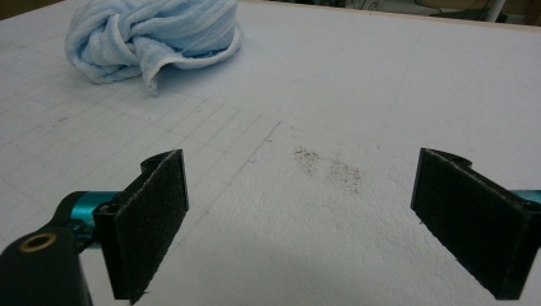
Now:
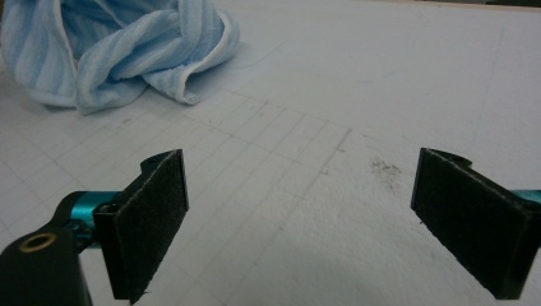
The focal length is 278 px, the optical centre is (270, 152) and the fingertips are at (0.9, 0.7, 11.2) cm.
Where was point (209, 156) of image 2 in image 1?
[145, 150]
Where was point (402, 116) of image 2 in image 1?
[327, 110]
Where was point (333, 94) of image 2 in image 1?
[268, 92]
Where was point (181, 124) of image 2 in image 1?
[120, 121]
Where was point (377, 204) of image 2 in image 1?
[295, 186]
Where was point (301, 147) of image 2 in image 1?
[233, 139]
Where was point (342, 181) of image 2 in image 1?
[267, 168]
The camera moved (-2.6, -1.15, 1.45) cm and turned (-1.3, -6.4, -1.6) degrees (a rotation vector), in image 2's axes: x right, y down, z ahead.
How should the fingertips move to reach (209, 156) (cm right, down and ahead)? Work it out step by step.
Same point in image 1: (145, 150)
Lens distortion: small
Corrected for the turn = (145, 150) rotated by (1.3, 6.4, 1.6) degrees = (181, 141)
Disparity in x = 181 - 209 = -28 px
Pixels from centre = 181 - 270 = -89 px
Depth = (focal length · move right - pixels from centre · move ahead) / disparity = (278 · (-2.6) - (-89) · 1.45) / (-28) = (-722.8 - (-129.05)) / (-28) = -593.75 / (-28) = 21.2 cm
Right of the camera = (x - centre x) · depth / focal length = (209 - 270) · 21.2 / 278 = -4.7 cm
Down from the camera = (y - centre y) · depth / focal length = (156 - 152) · 21.2 / 278 = 0.3 cm
From the fingertips = (right, down, depth) - fingertips = (-4.7, 0.3, 21.2) - (0.9, 0.7, 11.2) = (-5.6, -0.4, 10.0) cm
Between the fingers? no
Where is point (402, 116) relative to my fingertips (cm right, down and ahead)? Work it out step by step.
Same point in image 1: (327, 110)
Lens distortion: small
Corrected for the turn = (327, 110) rotated by (1.3, 6.4, 1.6) degrees = (362, 104)
Disparity in x = 362 - 402 = -40 px
Pixels from centre = 362 - 270 = 92 px
Depth = (focal length · move right - pixels from centre · move ahead) / disparity = (278 · (-2.6) - 92 · 1.45) / (-40) = (-722.8 - 133.4) / (-40) = -856.2 / (-40) = 21.4 cm
Right of the camera = (x - centre x) · depth / focal length = (402 - 270) · 21.4 / 278 = 10.2 cm
Down from the camera = (y - centre y) · depth / focal length = (116 - 152) · 21.4 / 278 = -2.8 cm
From the fingertips = (right, down, depth) - fingertips = (10.2, -2.8, 21.4) - (0.9, 0.7, 11.2) = (9.3, -3.5, 10.2) cm
Between the fingers? no
